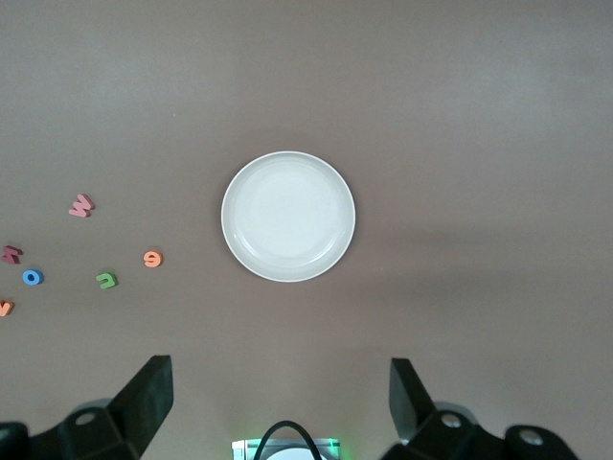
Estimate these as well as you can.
Question: Work out how far the surface at (290, 407) is from the surface at (490, 150). Report lengths in centimeters. Roughly is fine. Leave out the unit.
Answer: 54

Question: Estimate the camera's range to the surface at (442, 127). Report lengths in centimeters. Roughly is fine. Leave out the unit.
Answer: 55

Question: Which is at less depth: the surface at (490, 150) or the surface at (290, 407)?
Answer: surface at (490, 150)

